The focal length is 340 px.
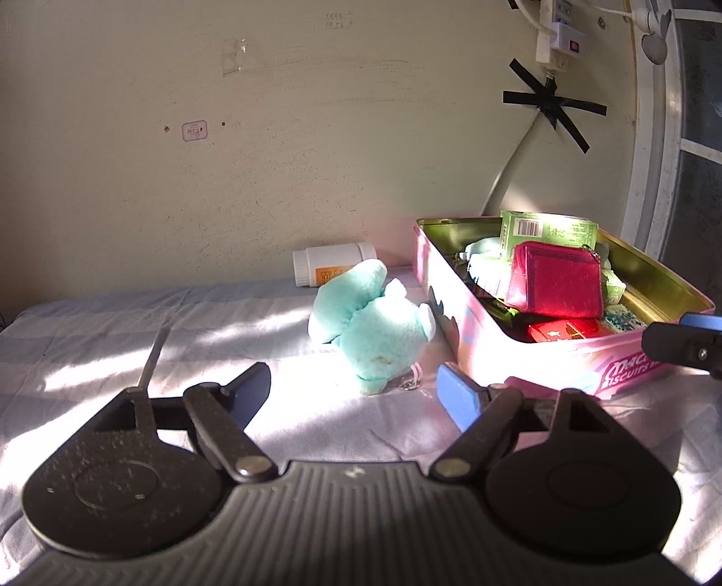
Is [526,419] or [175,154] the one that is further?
[175,154]

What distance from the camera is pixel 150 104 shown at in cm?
32.1

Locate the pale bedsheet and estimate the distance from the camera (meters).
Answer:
(136, 325), 0.352 meters

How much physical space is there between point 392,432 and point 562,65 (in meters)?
0.516

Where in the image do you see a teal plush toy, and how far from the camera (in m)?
(375, 329), 0.248 m

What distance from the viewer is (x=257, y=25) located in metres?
0.300

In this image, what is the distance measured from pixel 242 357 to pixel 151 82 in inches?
14.05

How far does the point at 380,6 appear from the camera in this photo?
306mm

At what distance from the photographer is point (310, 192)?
41.7cm

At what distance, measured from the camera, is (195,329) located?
0.345 m

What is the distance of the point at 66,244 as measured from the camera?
14.91 inches

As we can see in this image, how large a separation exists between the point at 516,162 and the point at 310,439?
455 mm

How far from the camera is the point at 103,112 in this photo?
0.308m

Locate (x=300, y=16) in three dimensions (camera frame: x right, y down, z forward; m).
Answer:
(-0.062, -0.328, 0.303)

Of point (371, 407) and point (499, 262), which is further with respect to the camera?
point (499, 262)

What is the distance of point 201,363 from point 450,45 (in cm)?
47.6

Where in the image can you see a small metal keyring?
(409, 383)

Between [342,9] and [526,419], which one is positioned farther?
[342,9]

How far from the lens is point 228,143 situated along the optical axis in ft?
1.208

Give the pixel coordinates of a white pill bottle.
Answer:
(332, 266)

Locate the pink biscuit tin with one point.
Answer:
[519,356]

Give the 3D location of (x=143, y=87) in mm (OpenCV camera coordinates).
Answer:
(-263, -256, 307)
